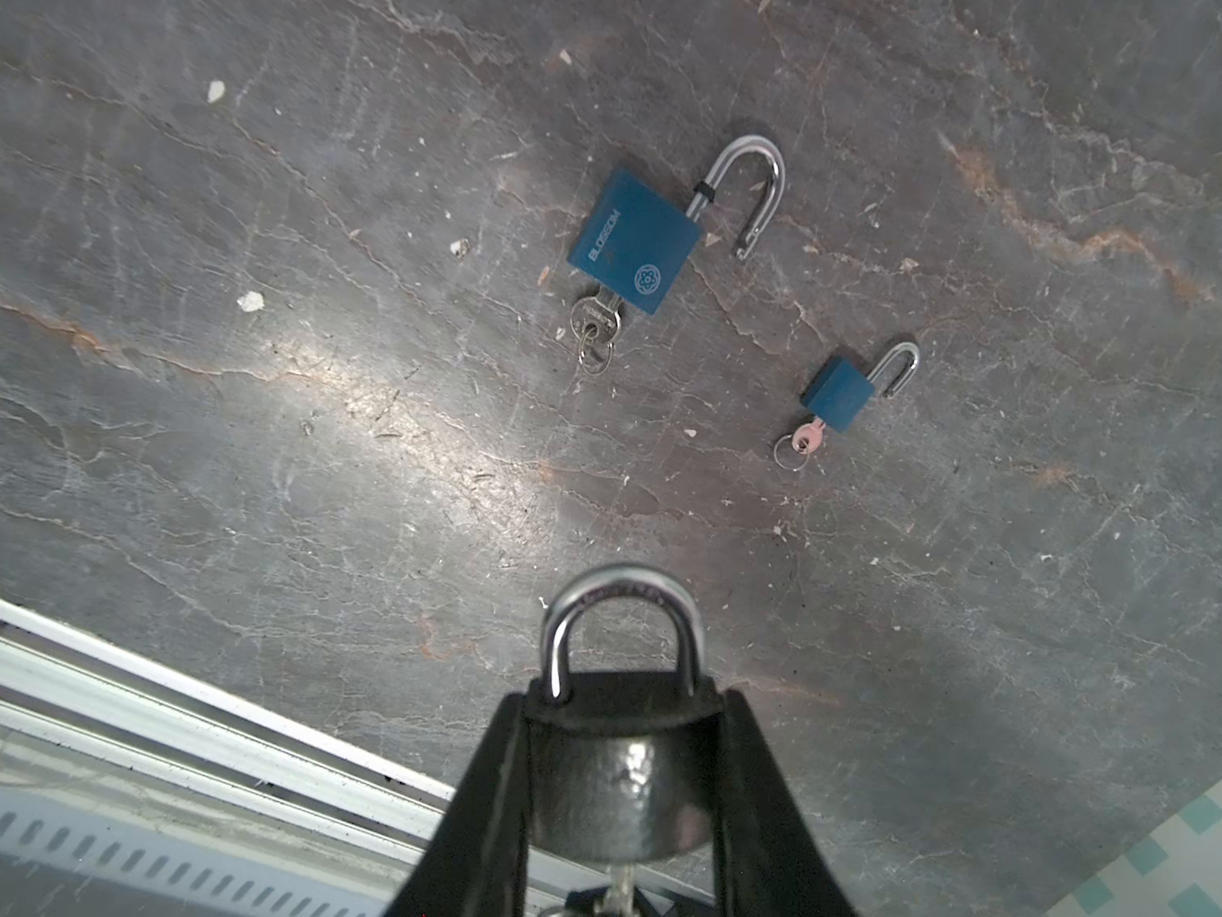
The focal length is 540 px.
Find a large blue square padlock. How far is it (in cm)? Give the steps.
Position in the image: (639, 236)
Edge pixels: (591, 213), (681, 269)
Size in the image = √((681 − 591)² + (269 − 213)²) = 106 px
True size ≈ 3.7 cm
Depth = focal length × true size ÷ size in the image = 540 × 3.7 ÷ 106 = 18.8 cm
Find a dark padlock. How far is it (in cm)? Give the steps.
Position in the image: (623, 728)
Edge pixels: (525, 714), (719, 714)
Size in the image = 719 − 525 = 194 px
True size ≈ 3.1 cm
Depth = focal length × true size ÷ size in the image = 540 × 3.1 ÷ 194 = 8.6 cm
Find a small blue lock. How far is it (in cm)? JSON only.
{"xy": [841, 389], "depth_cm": 23.2}
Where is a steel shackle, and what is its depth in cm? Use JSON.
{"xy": [607, 582], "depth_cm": 9.0}
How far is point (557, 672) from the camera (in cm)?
9.1
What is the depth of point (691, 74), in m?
0.185
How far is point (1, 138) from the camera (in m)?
0.158
